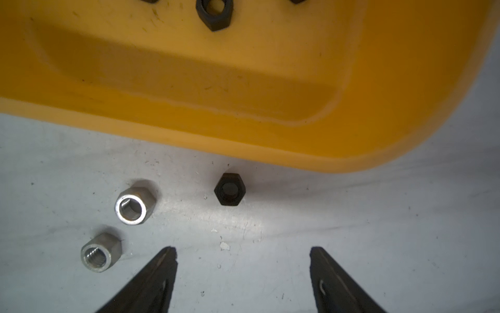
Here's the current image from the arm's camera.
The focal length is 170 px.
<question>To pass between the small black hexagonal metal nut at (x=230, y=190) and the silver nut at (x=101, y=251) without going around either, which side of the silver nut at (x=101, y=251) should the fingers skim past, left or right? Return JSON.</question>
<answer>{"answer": "right"}</answer>
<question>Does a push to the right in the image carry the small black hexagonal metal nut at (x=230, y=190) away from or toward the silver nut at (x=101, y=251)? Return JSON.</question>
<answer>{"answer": "away from"}</answer>
